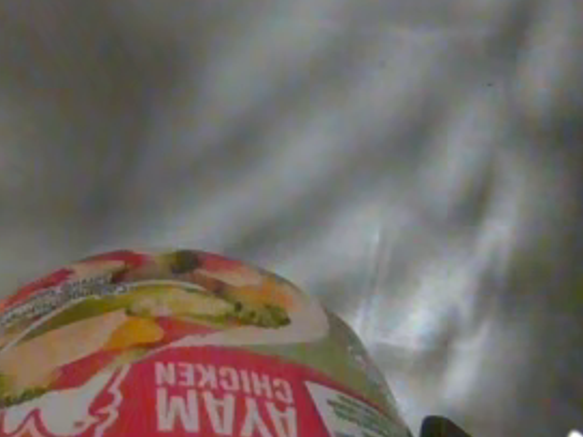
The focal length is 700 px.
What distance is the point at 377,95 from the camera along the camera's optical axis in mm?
151

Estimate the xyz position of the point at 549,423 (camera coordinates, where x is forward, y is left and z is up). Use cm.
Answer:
(16.9, -5.6, -4.6)

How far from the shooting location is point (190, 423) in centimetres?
6.1

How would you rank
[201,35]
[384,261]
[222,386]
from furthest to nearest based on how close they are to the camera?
[384,261] > [201,35] > [222,386]

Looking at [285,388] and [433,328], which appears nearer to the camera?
[285,388]

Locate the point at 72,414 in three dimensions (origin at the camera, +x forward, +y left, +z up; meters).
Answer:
(0.061, 0.020, -0.018)

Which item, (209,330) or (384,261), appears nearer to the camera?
(209,330)

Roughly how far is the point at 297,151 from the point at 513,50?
4.8 cm

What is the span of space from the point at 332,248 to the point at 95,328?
9.4cm

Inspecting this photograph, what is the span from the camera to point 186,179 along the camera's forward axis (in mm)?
152

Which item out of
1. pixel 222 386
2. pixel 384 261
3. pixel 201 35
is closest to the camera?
pixel 222 386

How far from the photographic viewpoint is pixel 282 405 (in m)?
0.066

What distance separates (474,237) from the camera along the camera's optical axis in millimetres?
164

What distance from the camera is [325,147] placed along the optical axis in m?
0.153

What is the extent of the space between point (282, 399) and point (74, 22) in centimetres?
10.1

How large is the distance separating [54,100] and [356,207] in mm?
70

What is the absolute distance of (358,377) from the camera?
7.9 cm

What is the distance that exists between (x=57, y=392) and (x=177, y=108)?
0.302 feet

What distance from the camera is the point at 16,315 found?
0.269 feet

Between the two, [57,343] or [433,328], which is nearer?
[57,343]

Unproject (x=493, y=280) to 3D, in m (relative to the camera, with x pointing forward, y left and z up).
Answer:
(0.168, -0.044, -0.014)

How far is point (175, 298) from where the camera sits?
0.078m

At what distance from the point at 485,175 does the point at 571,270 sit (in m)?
0.028
